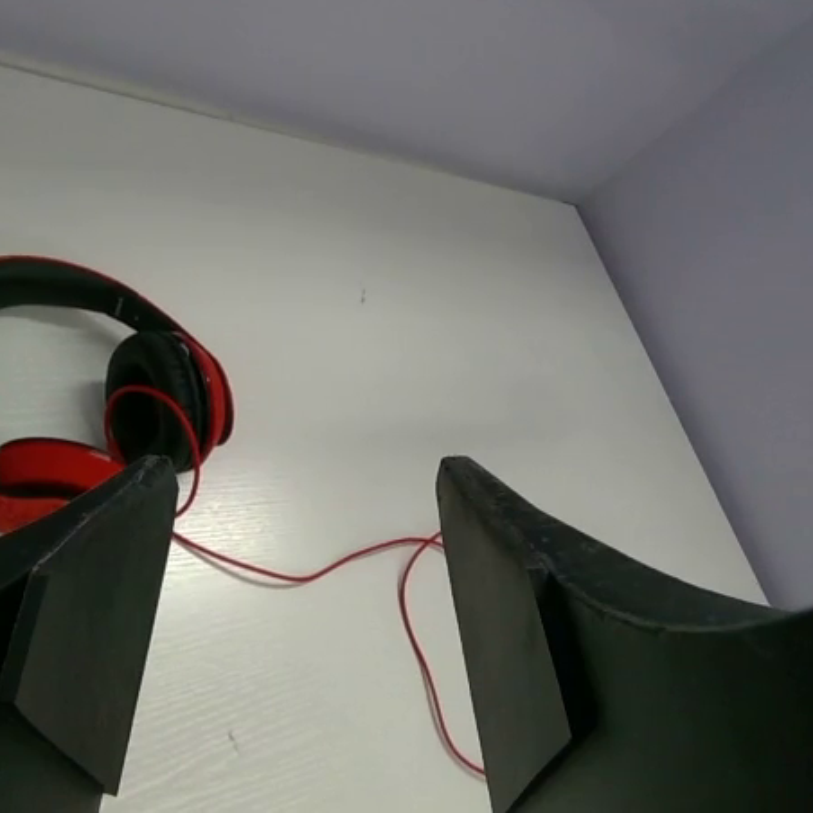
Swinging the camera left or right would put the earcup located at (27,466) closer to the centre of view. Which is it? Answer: left
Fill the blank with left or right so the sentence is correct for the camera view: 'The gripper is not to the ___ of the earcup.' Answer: left
